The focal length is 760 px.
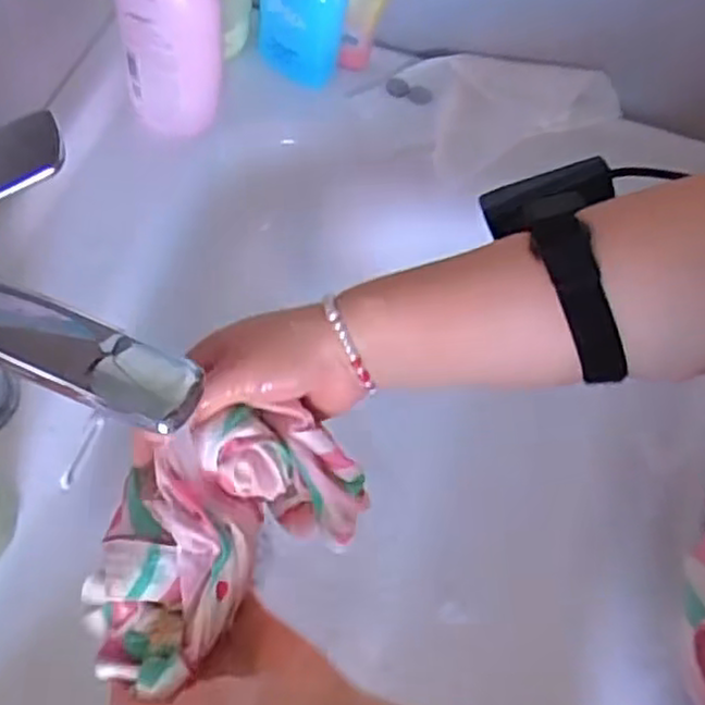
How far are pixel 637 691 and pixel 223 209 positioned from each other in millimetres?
423

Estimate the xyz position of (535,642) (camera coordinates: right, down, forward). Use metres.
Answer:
(0.115, 0.185, 0.514)

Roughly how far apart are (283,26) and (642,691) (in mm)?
503

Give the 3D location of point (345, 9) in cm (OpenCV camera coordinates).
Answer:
(-0.7, -26.7, 58.0)

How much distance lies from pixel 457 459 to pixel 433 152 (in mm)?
240

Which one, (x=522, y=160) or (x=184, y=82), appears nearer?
(x=184, y=82)

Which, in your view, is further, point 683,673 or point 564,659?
point 564,659

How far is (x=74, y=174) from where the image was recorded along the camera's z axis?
551 millimetres

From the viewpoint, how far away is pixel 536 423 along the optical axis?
0.593m

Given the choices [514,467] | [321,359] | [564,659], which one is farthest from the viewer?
[514,467]

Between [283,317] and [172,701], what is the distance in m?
0.204

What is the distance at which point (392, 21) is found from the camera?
637mm

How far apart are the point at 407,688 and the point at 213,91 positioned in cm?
42.5

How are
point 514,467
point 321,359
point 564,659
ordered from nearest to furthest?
1. point 321,359
2. point 564,659
3. point 514,467

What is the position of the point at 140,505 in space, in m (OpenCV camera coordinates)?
(-0.118, 0.084, 0.415)

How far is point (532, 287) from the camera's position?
1.276 feet

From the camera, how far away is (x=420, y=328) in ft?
1.334

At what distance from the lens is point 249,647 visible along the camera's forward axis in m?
0.413

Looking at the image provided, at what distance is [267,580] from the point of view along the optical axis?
57.7cm

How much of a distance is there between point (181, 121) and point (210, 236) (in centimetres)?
9.9

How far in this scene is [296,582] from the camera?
57.4 cm

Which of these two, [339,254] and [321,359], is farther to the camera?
[339,254]

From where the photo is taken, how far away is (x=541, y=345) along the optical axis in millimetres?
403
